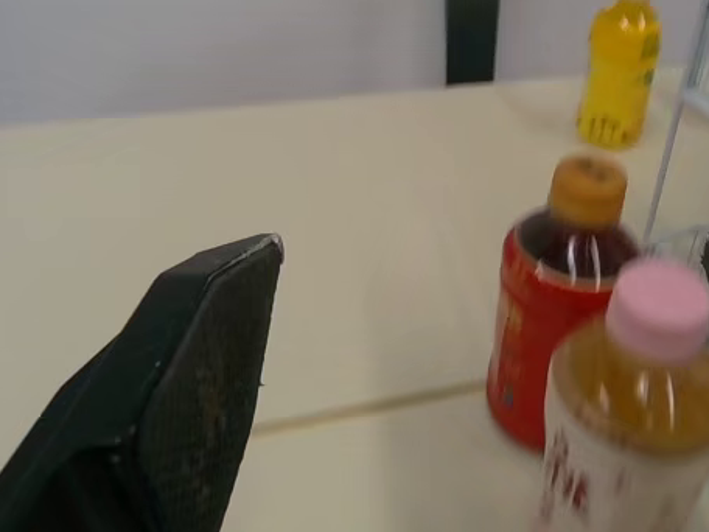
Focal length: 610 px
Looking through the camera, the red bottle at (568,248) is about 25.0 cm away.
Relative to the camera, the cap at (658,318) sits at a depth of 17.8 cm.
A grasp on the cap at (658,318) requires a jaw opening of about 2.9 cm.
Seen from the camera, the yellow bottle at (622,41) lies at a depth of 51.1 cm.
